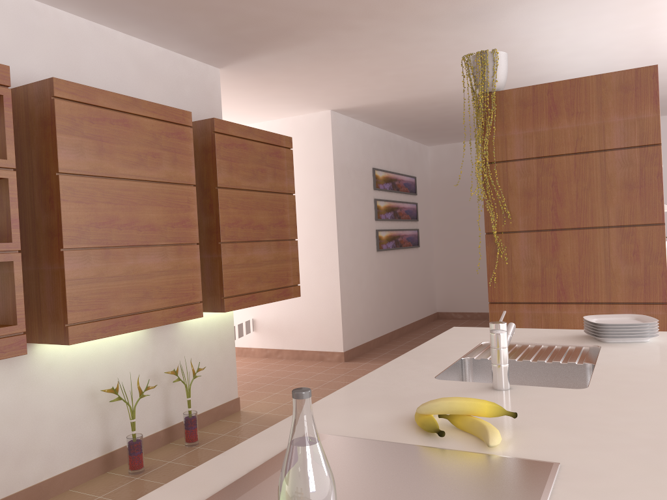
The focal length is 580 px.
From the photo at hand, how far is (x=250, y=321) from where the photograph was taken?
20.5ft

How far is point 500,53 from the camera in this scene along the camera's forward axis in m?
3.23

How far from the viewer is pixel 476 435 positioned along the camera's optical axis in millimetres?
1141

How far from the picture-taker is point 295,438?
0.65 metres

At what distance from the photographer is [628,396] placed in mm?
1367

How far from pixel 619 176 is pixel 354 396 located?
2202 mm

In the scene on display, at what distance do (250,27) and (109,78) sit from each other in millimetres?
867

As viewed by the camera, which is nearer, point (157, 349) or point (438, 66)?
point (157, 349)

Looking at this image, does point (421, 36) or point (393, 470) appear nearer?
point (393, 470)

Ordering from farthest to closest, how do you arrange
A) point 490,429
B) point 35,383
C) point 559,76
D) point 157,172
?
point 559,76 → point 157,172 → point 35,383 → point 490,429

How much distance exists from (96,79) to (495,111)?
2238 millimetres

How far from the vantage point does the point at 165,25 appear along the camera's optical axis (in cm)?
333

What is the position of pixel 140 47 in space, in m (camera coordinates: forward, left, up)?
(3.52, 1.18, 1.23)

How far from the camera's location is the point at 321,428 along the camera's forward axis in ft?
4.11

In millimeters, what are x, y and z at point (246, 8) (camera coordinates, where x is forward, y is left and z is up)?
(3149, 474, 1319)

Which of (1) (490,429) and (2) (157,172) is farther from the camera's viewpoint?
(2) (157,172)

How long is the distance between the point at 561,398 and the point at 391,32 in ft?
9.34

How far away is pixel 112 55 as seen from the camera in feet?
10.9

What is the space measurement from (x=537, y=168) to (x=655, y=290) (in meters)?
0.86

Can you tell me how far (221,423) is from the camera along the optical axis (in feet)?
12.9

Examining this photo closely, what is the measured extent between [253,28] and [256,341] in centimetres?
361

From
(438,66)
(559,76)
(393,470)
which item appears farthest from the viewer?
(559,76)

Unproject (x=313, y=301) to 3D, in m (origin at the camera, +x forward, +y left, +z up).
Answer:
(5.87, 0.20, -0.53)
